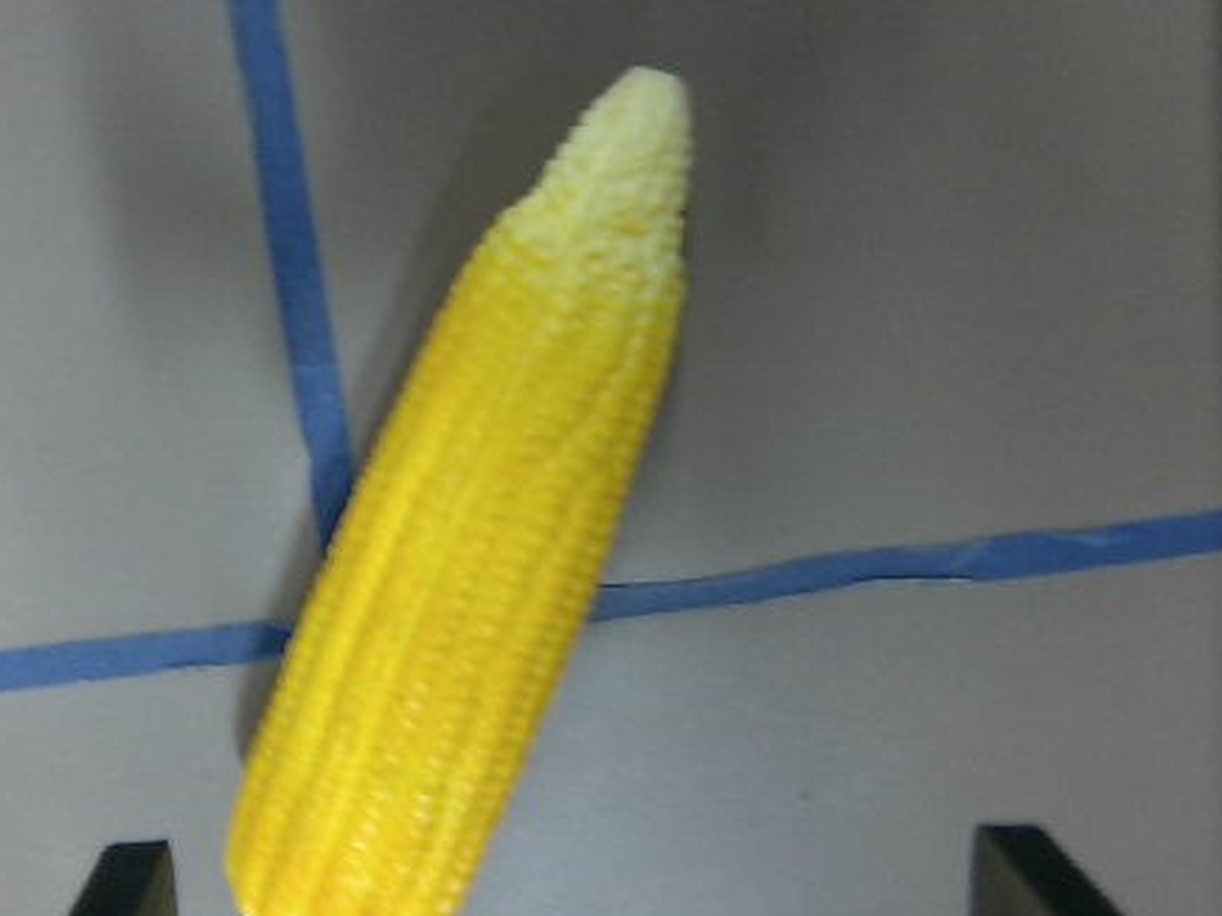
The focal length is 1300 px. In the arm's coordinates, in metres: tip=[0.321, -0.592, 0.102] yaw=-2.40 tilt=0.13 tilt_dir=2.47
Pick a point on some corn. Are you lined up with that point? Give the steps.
Corn: at (470, 560)
Going straight down, the gripper lands at: (523, 602)
Gap right in the image ≈ -0.010 m
Gap up in the image ≈ 0.009 m
Image right, in the arm's axes = (cos(yaw), sin(yaw)) = (cos(-2.40), sin(-2.40)) = (-0.737, -0.675)
Image up, in the arm's axes = (-sin(yaw), cos(yaw)) = (0.675, -0.737)
Move = gap right · image right + gap up · image up = -0.010 · (-0.737, -0.675) + 0.009 · (0.675, -0.737) = (0.013, 0.000) m
Goal = tip + move = (0.321, -0.592) + (0.013, 0.000) = (0.334, -0.592) m
Distance to move = √(0.013² + 0.000²) = 0.013 m
Lined up (within 0.02 m)? 0.013 < 0.02, so yes
